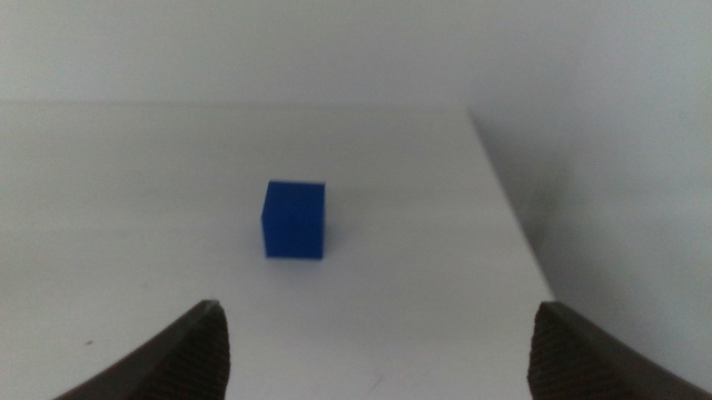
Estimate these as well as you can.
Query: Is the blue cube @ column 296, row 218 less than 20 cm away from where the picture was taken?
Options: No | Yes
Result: No
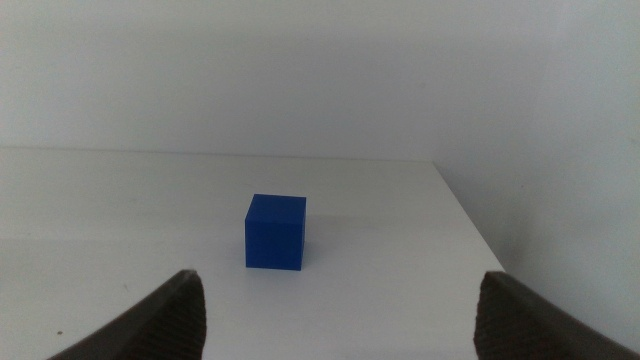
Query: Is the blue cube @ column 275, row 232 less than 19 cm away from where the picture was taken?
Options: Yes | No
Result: No
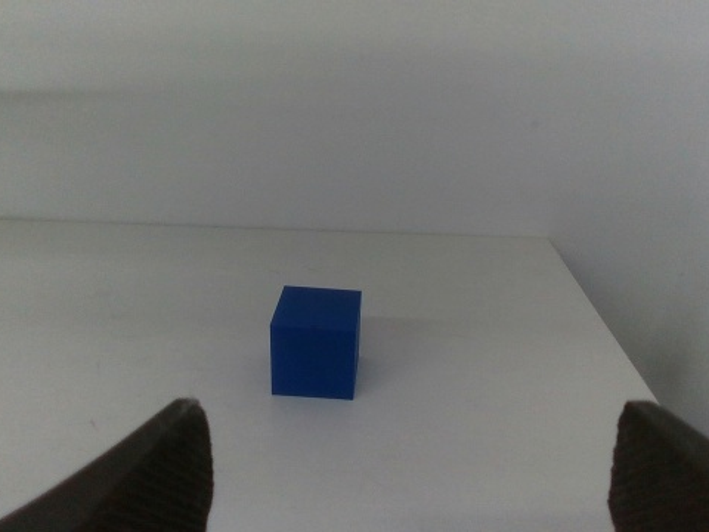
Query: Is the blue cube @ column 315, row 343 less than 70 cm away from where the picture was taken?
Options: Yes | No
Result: Yes
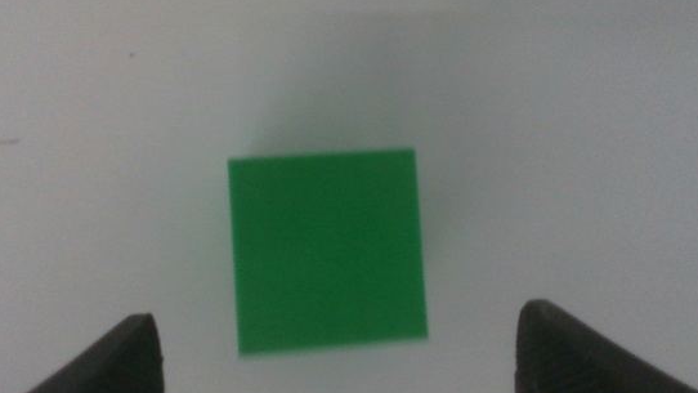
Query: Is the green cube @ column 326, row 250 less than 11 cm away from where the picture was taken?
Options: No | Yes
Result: No
